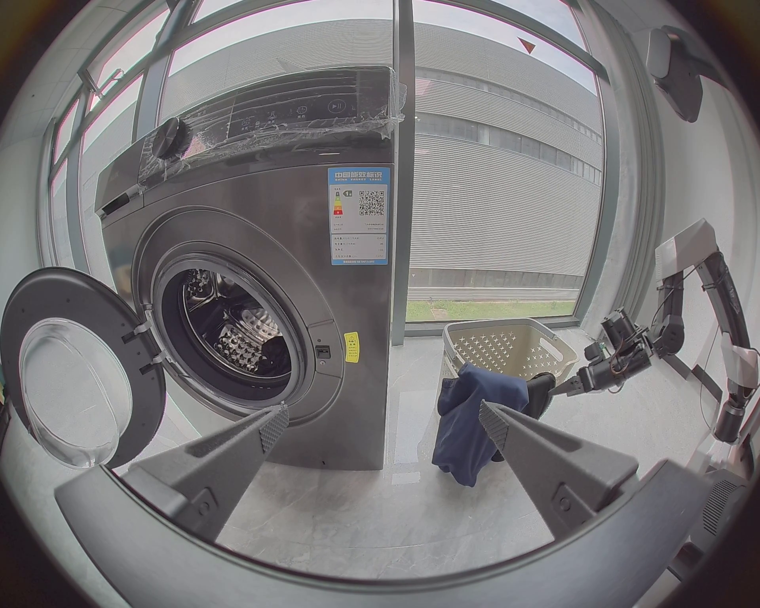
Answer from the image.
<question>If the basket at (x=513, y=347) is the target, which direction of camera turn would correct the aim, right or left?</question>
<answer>right</answer>
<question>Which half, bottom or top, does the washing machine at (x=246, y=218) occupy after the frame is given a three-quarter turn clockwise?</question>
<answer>bottom</answer>
